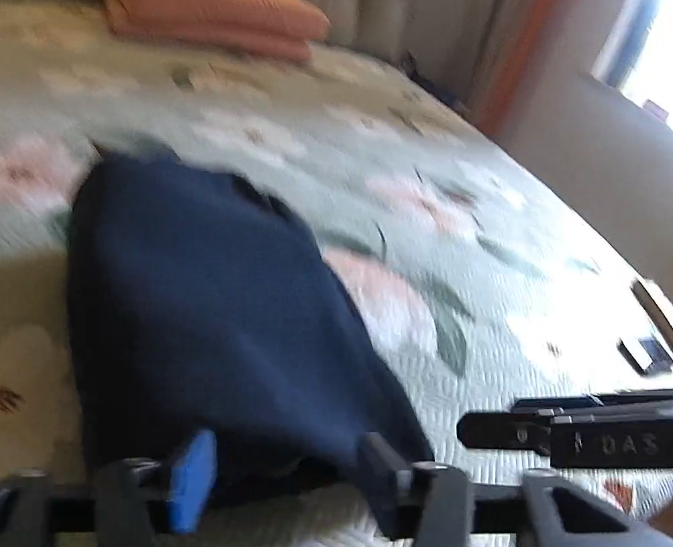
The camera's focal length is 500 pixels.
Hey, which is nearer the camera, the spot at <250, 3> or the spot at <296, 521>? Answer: The spot at <296, 521>.
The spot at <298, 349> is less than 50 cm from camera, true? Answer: Yes.
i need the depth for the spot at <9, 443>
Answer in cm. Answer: 26.4 cm.
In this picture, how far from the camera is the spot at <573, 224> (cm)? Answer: 125.3 cm.
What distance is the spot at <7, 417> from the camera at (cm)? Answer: 27.9 cm.
